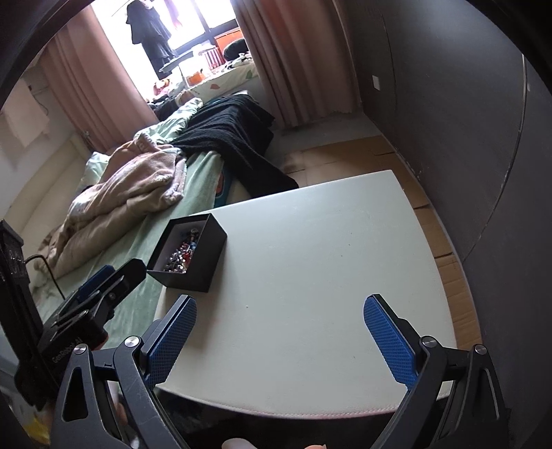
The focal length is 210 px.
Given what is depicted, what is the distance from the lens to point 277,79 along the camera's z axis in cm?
116.8

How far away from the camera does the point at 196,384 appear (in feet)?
0.707

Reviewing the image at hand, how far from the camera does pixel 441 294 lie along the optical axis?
0.187 metres

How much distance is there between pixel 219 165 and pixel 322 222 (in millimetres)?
513

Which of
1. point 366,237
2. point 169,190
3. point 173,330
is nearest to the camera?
point 173,330

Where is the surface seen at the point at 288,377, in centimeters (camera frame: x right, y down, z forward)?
(1.0, 15.4, 19.8)

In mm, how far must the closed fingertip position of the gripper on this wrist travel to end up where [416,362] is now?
89

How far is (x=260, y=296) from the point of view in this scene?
0.277 metres

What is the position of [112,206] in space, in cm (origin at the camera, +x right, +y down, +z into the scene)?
(-53.0, -10.1, 52.0)

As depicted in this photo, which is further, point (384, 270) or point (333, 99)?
point (333, 99)

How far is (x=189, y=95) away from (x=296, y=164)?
1.108m

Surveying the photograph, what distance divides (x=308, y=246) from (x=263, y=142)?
1007 mm

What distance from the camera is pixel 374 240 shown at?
267mm

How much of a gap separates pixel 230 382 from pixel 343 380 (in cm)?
13.2

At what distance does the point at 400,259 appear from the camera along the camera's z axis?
0.236 metres

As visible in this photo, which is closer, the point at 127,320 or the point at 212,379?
the point at 212,379

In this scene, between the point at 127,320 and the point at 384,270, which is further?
the point at 127,320

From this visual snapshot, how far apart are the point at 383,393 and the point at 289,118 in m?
1.644

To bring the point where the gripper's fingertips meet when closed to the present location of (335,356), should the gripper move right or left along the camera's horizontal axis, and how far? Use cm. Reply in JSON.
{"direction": "right", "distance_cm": 5.9}

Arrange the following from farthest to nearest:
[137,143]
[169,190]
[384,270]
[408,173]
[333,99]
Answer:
[333,99] → [408,173] → [137,143] → [169,190] → [384,270]

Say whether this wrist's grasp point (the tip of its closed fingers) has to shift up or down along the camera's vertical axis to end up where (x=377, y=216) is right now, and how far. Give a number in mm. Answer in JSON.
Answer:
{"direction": "up", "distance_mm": 68}

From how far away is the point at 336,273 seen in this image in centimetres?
26.1

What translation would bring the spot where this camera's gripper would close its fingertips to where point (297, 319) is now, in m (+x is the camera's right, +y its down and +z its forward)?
(0.021, 0.061, 0.111)

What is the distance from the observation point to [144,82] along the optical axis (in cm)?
148.6

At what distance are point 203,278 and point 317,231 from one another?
0.184m

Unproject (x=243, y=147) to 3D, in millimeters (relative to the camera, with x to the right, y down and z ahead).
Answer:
(-146, -362, 795)

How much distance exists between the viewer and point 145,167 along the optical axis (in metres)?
0.535
